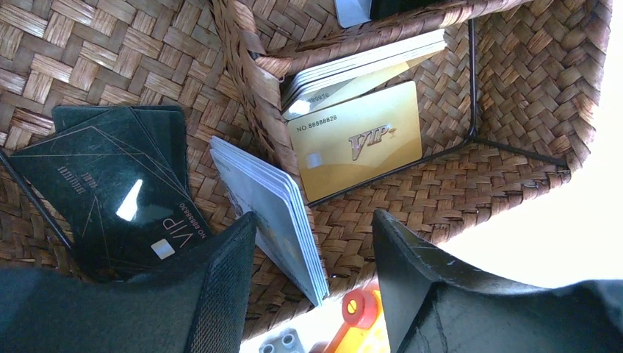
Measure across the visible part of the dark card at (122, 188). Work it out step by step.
Actual size ≈ 5.7 cm
Opposite edges: (69, 223), (164, 161)
Apparent size = √((164 − 69)² + (223 − 161)²) = 113 px
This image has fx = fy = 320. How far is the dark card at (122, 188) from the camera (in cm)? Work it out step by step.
Depth = focal length × actual size ÷ apparent size = 320 × 5.7 ÷ 113 = 16.1 cm
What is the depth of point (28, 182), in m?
0.15
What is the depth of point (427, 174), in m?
0.21
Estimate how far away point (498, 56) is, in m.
0.20
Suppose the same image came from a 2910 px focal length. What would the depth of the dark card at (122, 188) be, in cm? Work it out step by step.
Depth = focal length × actual size ÷ apparent size = 2910 × 5.7 ÷ 113 = 146.8 cm
